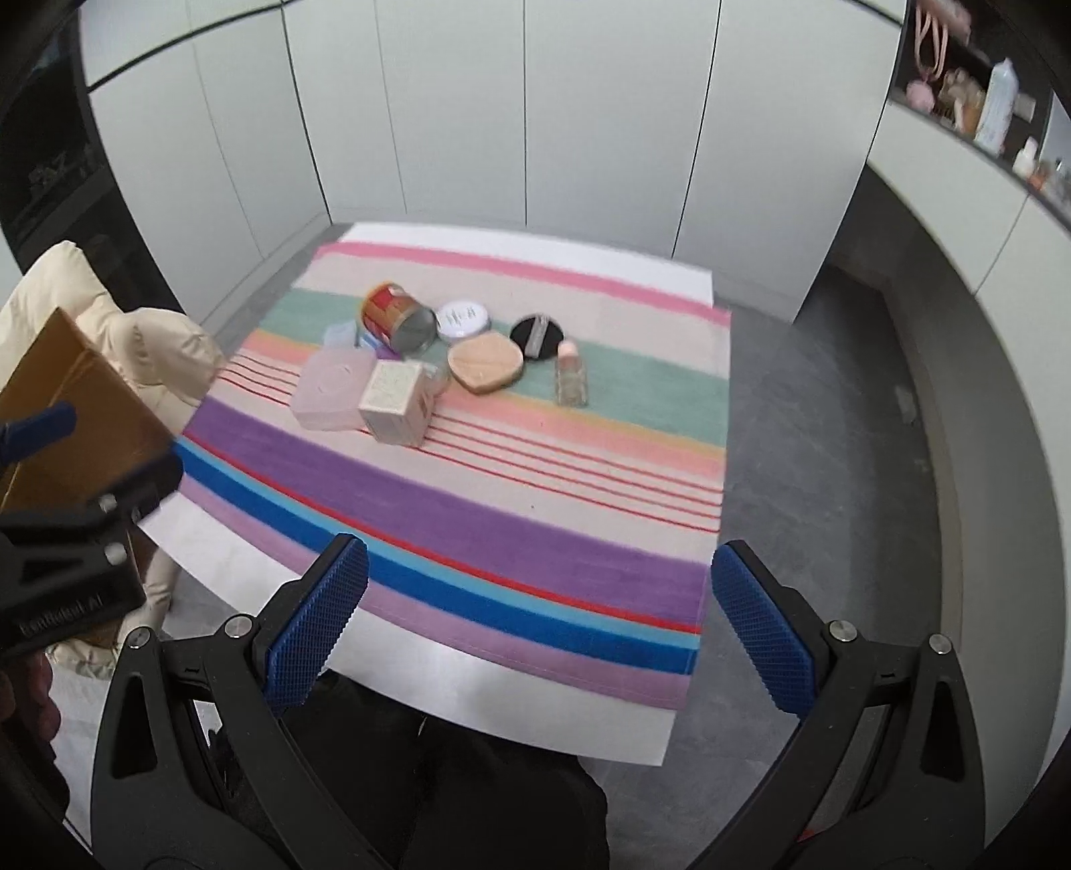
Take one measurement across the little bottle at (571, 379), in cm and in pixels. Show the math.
Actual span ≈ 6.2 cm
Edge pixels: (571, 341), (571, 406)
Apparent span = 406 - 341 = 65 px
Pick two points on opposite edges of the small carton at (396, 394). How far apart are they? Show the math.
Actual span ≈ 7.0 cm
Edge pixels: (391, 444), (401, 361)
Apparent span = sqrt((401 - 391)^2 + (444 - 361)^2) = 84 px
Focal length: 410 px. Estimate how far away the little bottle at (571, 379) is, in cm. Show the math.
Distance from the camera = focal length * actual span / apparent span = 410 * 6.2 / 65 = 39.1 cm
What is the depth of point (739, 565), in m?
0.091
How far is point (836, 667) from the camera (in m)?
0.050
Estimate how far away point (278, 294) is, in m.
1.197
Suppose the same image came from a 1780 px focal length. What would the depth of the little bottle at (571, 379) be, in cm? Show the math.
Distance from the camera = focal length * actual span / apparent span = 1780 * 6.2 / 65 = 169.8 cm
